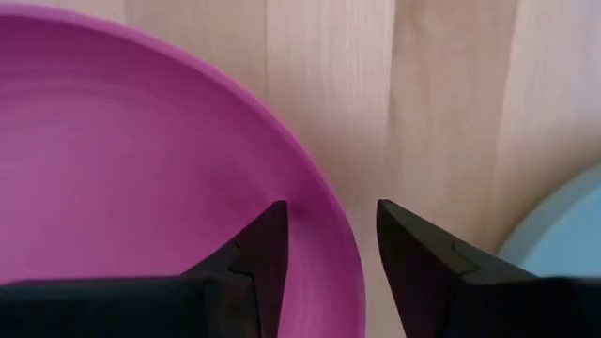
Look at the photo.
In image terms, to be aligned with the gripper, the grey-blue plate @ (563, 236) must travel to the left.
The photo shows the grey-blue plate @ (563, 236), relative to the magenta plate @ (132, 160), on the right.
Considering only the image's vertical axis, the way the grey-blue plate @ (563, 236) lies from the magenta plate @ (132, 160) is down.
